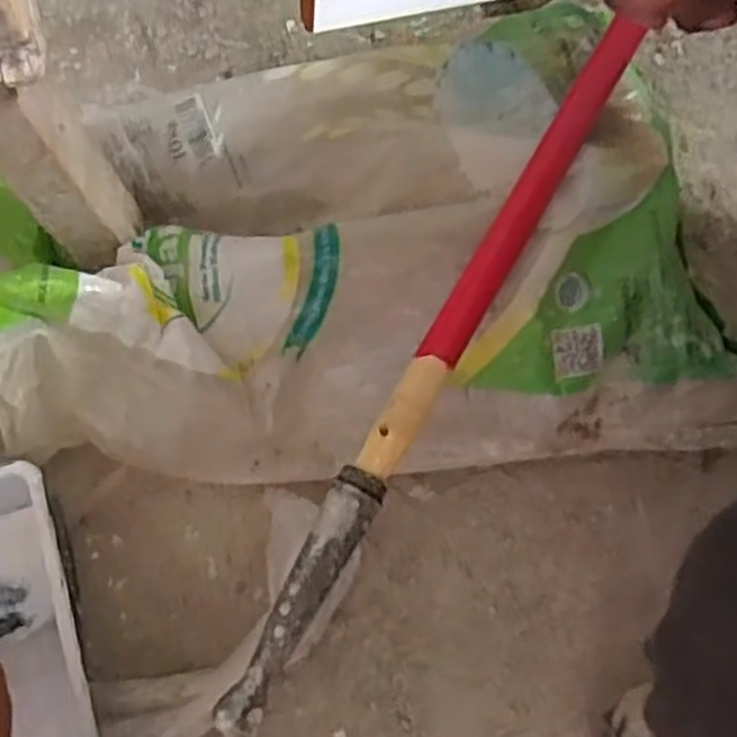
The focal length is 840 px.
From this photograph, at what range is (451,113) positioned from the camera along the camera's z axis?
591 millimetres

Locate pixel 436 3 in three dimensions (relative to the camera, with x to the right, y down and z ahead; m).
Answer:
(0.024, -0.128, 0.294)

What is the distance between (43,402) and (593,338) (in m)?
0.341

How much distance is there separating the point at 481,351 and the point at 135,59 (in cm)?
40.4

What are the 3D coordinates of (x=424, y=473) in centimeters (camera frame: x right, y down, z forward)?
(3.6, 6.8, 56.5)

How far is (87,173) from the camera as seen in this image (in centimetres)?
52.5

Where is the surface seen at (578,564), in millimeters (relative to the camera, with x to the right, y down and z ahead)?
(131, 122, 548)

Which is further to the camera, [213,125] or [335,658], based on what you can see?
[213,125]

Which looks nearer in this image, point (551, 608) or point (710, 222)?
point (551, 608)

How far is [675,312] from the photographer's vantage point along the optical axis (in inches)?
20.41

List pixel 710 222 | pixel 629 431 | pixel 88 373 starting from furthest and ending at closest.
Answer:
pixel 710 222 > pixel 629 431 > pixel 88 373

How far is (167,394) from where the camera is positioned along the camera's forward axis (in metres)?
0.504

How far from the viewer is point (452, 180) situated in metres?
0.550

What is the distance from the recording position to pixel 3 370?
0.457m

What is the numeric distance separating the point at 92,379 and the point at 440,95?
0.314 m

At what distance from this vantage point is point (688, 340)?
1.714 feet

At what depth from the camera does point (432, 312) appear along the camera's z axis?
51.7 centimetres

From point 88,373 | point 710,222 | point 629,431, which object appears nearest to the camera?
point 88,373

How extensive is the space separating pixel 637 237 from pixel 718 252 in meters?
0.133

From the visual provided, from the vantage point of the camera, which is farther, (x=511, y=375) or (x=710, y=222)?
(x=710, y=222)

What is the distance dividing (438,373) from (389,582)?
148mm

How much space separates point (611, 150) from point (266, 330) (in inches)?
9.78

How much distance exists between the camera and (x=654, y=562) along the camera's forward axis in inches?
21.54
